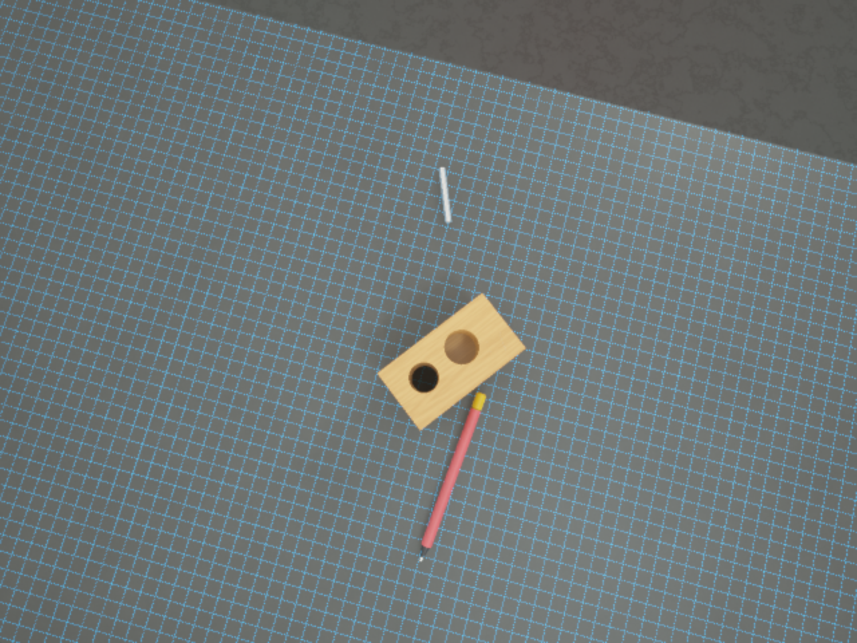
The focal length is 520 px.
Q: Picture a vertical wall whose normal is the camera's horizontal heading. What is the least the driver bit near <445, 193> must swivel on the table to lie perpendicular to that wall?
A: 5 deg.
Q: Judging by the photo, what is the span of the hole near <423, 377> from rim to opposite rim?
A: 2.0 centimetres.
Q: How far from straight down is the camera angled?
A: 7 deg.
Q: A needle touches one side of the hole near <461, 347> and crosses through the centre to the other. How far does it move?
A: 2.3 centimetres.
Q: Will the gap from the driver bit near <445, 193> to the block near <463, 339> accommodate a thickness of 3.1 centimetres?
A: Yes.
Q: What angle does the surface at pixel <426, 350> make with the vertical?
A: 90 deg.
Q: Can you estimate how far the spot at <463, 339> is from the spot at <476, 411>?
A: 5.6 centimetres.
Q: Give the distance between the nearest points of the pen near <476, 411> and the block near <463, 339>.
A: 0.6 centimetres.
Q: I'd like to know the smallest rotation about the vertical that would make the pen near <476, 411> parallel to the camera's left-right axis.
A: 69 deg.
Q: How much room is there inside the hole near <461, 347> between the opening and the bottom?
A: 2.4 centimetres.
